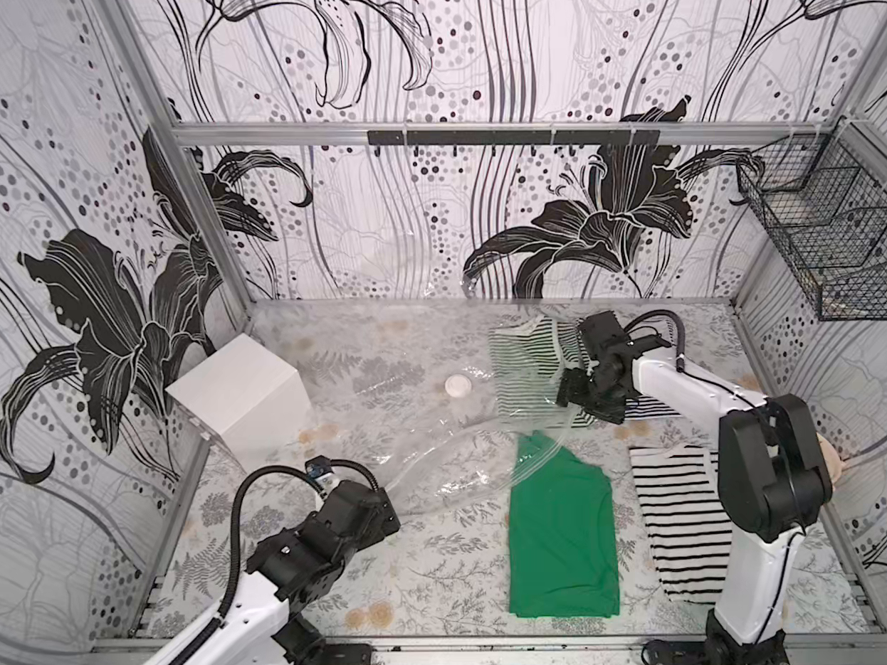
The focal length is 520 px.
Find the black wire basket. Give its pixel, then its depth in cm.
(853, 221), 91.8 cm
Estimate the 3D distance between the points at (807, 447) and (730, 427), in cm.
8.6
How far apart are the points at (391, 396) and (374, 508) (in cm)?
42.5
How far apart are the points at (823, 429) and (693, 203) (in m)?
0.512
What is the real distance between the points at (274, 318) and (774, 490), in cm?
104.4
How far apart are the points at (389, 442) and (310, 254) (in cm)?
47.5
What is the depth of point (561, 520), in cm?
89.2
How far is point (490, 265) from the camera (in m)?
1.199
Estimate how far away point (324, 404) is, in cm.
105.7
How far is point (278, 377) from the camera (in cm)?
93.1
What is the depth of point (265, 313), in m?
1.221
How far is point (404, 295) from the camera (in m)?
1.265
